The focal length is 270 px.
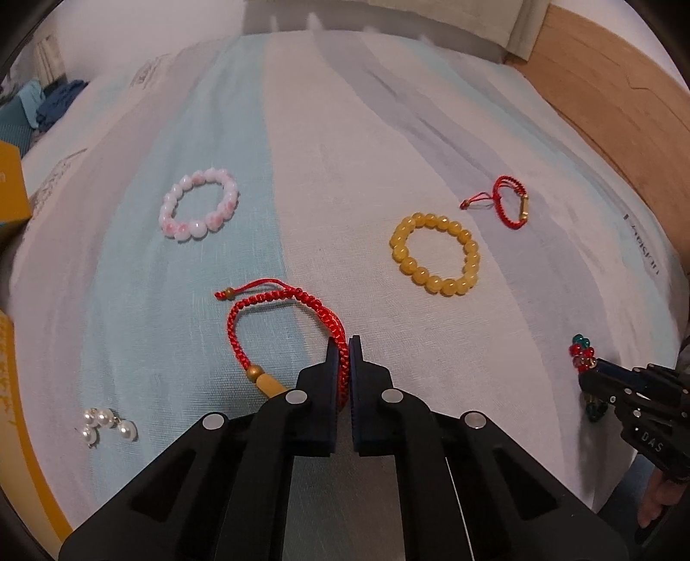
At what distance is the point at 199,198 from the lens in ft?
0.571

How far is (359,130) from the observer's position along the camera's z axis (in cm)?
26.0

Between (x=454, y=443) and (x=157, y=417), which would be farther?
(x=157, y=417)

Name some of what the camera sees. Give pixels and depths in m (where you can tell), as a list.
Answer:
- gold tube [525,207]: 0.213 m
- striped bedsheet [345,172]: 0.208 m
- yellow box [13,190]
- red braided cord bracelet [276,314]
- yellow bead bracelet [434,255]
- pink-and-white bead bracelet [199,203]

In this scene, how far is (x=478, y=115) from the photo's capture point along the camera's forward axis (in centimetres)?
38.0

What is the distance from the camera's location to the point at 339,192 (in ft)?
0.630

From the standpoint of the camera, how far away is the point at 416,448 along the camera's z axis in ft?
0.189

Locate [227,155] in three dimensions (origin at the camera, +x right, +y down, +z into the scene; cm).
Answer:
(-11.0, -12.2, 21.2)

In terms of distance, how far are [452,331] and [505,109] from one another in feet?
2.298

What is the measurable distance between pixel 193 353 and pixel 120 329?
57mm

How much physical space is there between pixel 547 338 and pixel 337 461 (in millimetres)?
164

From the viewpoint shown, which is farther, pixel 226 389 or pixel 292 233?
pixel 292 233

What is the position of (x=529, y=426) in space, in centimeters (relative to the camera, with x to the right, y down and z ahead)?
(11.5, 8.8, 11.6)

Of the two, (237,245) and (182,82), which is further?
(182,82)

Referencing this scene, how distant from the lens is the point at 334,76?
0.392 metres

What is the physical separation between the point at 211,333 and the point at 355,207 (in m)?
0.127

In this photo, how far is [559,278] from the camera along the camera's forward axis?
0.179 meters

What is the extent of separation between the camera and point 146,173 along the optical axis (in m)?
0.192
